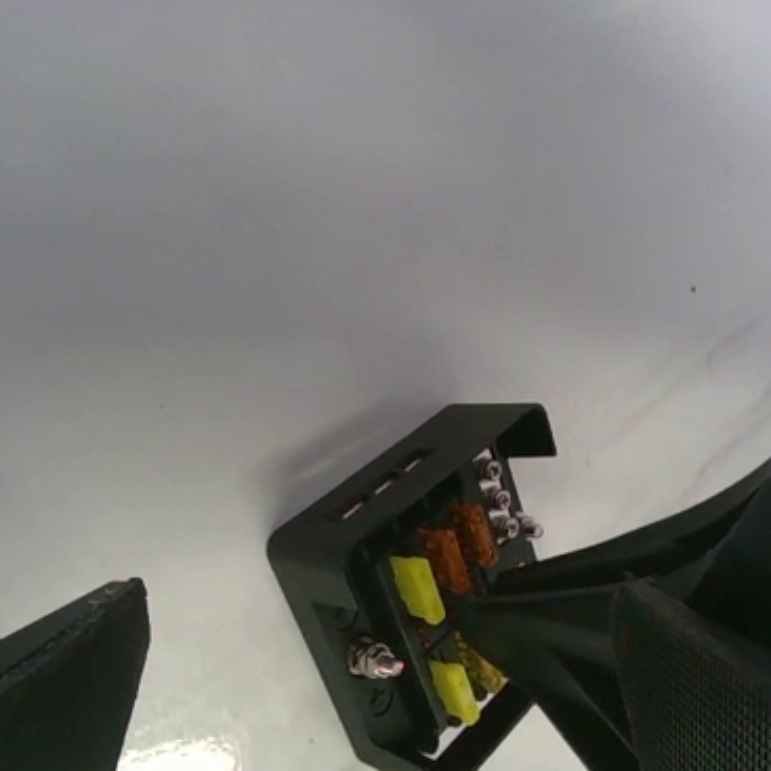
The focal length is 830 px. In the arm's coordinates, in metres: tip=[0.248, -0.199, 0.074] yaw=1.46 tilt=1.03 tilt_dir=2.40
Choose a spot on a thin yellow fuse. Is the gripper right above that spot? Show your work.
Thin yellow fuse: pixel (412, 572)
Where the gripper would land: (158, 543)
Offset right in the image ≈ 0.051 m
Offset up in the image ≈ -0.009 m
Image right, in the arm's axes = (cos(yaw), sin(yaw)) = (cos(1.46), sin(1.46)) = (0.111, 0.994)
Image up, in the arm's axes = (-sin(yaw), cos(yaw)) = (-0.994, 0.111)
Move = offset right · image right + offset up · image up = 0.051 · (0.111, 0.994) + (-0.009) · (-0.994, 0.111) = (0.015, 0.050) m
Goal = tip + move = (0.248, -0.199) + (0.015, 0.050) = (0.263, -0.149) m
Length of the move = √(0.015² + 0.050²) = 0.052 m
Lined up (within 0.02 m)? 0.052 ≥ 0.02, so no
